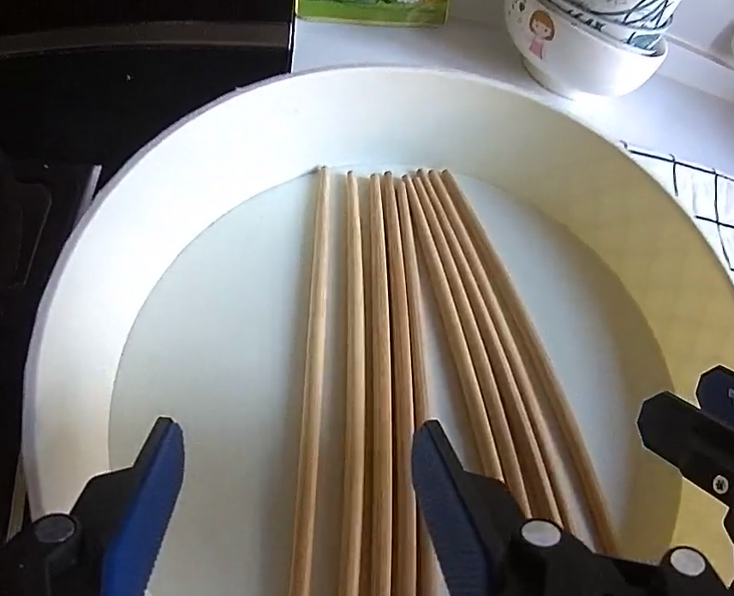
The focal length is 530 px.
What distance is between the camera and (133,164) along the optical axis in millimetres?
167

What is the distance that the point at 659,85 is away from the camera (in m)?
0.441

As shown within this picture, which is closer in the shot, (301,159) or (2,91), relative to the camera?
(301,159)

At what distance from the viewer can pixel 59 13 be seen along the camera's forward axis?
0.295 meters

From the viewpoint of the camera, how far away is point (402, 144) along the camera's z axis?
251mm

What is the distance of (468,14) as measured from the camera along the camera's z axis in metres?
0.399

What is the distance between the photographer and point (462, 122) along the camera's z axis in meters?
0.243

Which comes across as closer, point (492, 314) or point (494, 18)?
point (492, 314)

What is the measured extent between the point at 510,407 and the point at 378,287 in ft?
0.246

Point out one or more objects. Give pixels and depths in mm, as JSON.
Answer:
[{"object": "wooden chopsticks", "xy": [385, 426], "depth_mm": 193}, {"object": "tray", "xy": [77, 324], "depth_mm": 151}]

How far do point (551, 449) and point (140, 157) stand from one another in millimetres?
198

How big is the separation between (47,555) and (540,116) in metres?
0.251

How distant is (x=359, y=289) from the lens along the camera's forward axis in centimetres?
21.8

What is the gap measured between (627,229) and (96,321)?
24.5cm

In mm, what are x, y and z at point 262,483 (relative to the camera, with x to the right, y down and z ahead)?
(-36, 67, 178)

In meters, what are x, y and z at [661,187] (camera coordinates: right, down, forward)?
(0.143, -0.052, 0.220)

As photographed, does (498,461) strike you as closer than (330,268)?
Yes

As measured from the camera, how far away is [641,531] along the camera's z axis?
195 millimetres
